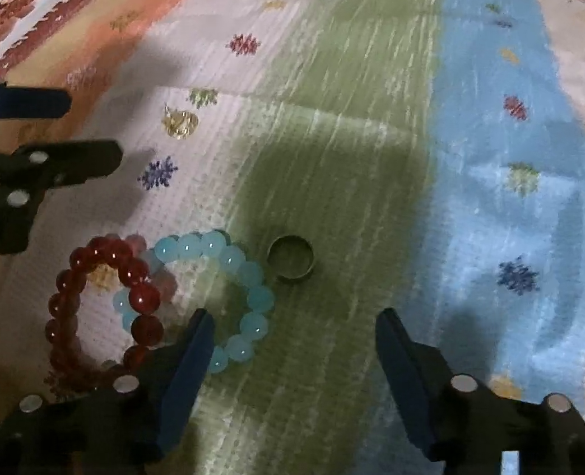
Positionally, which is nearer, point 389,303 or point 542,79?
point 389,303

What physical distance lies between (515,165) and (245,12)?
22.7 cm

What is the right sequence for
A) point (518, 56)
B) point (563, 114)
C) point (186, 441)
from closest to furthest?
point (186, 441)
point (563, 114)
point (518, 56)

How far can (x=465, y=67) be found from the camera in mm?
195

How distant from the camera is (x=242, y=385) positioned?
0.128 metres

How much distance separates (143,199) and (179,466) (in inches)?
5.04

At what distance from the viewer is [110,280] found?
14.8cm

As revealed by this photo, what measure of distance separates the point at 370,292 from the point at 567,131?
0.592ft

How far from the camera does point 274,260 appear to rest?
148mm

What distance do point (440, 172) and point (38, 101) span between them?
0.223 meters

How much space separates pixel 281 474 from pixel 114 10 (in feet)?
1.306

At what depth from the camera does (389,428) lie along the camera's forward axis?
116 mm

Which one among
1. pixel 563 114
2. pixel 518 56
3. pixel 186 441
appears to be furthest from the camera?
pixel 518 56

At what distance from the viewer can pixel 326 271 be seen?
0.479 feet

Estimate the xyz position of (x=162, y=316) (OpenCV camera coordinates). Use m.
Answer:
(-0.057, 0.034, 0.140)

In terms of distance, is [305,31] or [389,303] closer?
[389,303]

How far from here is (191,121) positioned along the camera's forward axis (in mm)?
184

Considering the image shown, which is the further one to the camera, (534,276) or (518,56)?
(518,56)

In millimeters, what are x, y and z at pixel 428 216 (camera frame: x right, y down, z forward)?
(64, -10, 153)

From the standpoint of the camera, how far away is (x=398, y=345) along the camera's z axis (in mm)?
94

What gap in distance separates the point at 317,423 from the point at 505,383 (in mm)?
79

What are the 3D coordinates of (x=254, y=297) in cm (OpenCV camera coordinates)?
(-1.6, 2.5, 14.2)

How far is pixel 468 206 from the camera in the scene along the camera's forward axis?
15.3 cm
